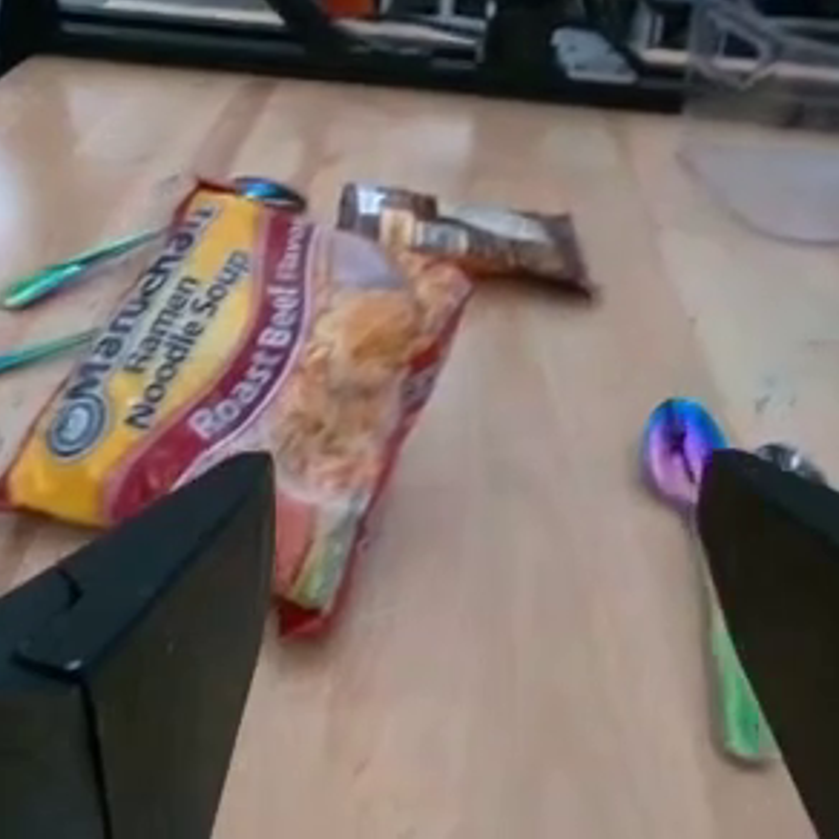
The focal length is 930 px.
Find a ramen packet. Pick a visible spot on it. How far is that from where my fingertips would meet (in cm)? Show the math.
Where the fingertips would meet: pixel (484, 485), depth ≈ 10.9 cm
Ramen packet: pixel (271, 340), depth ≈ 28.4 cm
Ahead = object depth − fingertip depth = 28.4 − 10.9 = 17.5 cm
Right of the fingertips ≈ -4.8 cm
Down from the fingertips ≈ -1.5 cm
Distance = √(ahead² + right² + down²) = √(17.5² + (-4.8)² + (-1.5)²) = 18.2 cm
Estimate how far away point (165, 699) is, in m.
0.071
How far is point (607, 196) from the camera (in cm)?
53.7
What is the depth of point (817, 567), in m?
0.081
